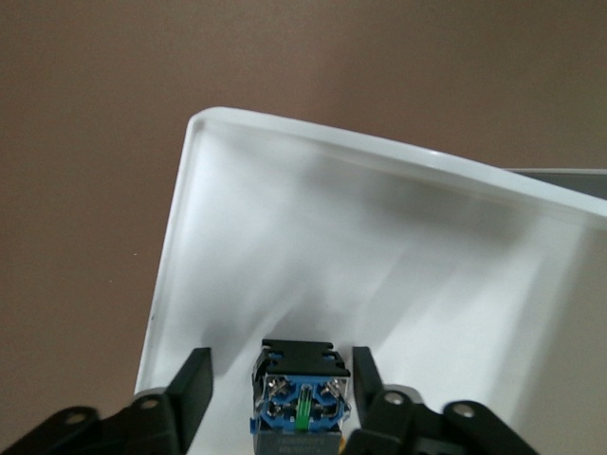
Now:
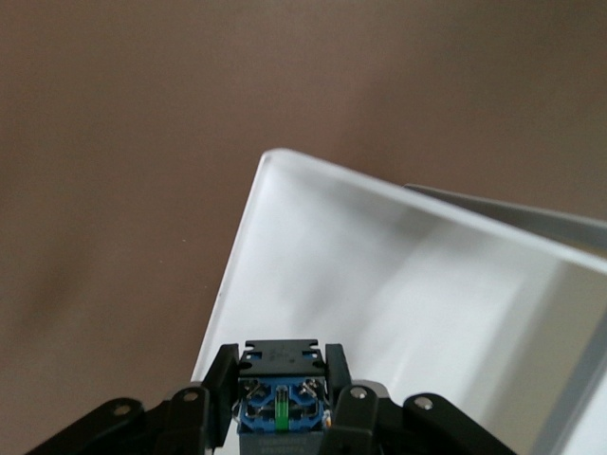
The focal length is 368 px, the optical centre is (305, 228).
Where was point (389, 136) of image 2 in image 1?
[359, 116]
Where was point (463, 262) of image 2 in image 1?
[469, 243]
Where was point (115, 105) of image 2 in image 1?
[33, 100]
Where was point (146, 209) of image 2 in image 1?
[85, 222]
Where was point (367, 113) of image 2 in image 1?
[333, 91]
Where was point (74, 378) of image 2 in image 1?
[14, 432]
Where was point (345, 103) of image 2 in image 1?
[307, 81]
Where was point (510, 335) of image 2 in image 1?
[533, 329]
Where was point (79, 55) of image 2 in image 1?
out of view
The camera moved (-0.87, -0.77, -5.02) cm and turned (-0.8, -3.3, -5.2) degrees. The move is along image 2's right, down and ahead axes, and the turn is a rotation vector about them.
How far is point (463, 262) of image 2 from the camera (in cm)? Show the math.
Same point in image 1: (469, 243)
Lens distortion: small
Without the rotation = (469, 243) rotated by (0.8, 3.3, 5.2) degrees = (493, 254)
Shift in x = 493 - 463 = 30 px
Pixels from centre = 493 - 305 = 188 px
Depth = (focal length * move right - pixels from centre * move ahead) / shift = (368 * (-0.87) - 188 * (-5.02)) / 30 = (-320.16 - (-943.76)) / 30 = 623.6 / 30 = 20.8 cm
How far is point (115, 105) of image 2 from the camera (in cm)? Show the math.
Same point in image 1: (33, 100)
Lens distortion: small
Without the rotation = (33, 100) rotated by (0.8, 3.3, 5.2) degrees = (75, 77)
Shift in x = 75 - 115 = -40 px
Pixels from centre = 75 - 305 = -230 px
Depth = (focal length * move right - pixels from centre * move ahead) / shift = (368 * (-0.87) - (-230) * (-5.02)) / (-40) = (-320.16 - 1154.6) / (-40) = -1474.76 / (-40) = 36.9 cm
